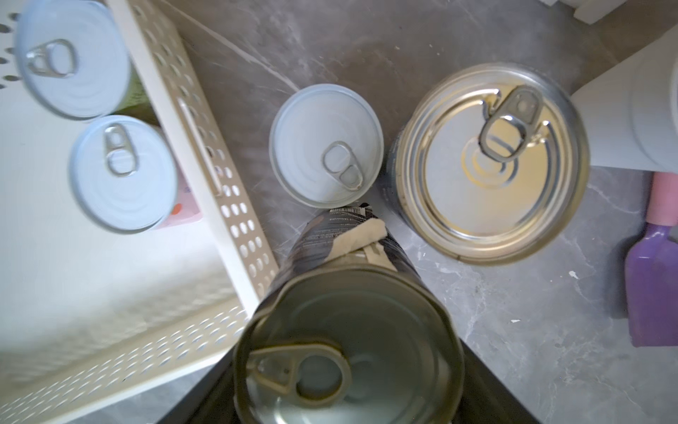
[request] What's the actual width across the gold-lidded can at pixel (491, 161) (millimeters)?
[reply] I'd say 84mm.
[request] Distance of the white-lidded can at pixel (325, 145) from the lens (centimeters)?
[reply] It's about 15.6cm away.
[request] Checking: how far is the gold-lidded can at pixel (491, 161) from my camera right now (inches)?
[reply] Maybe 4.2in.
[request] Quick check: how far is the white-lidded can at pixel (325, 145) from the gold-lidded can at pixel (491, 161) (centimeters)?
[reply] They're about 9.4cm apart.
